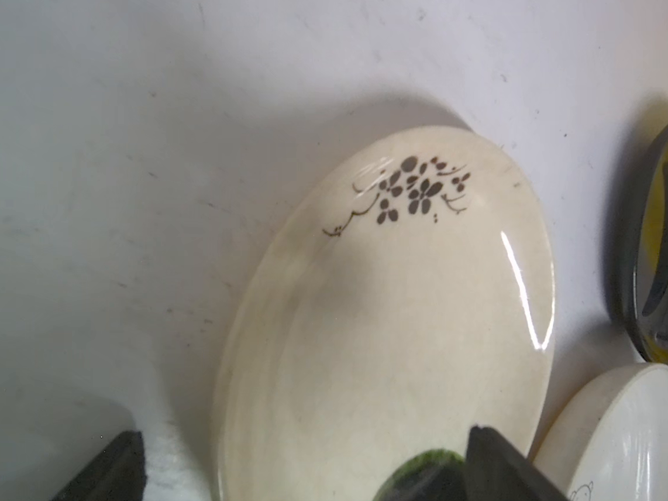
### How far laterally do the gripper fingers have to travel to be aligned with the ink-smudged plate near column 391, row 340? In mm, please. No need to be exact.
right: 30 mm

### find the forward offset of the ink-smudged plate near column 391, row 340 from the fingertips along the gripper's pointing direction
In mm, please. No need to be exact.
approx. 45 mm

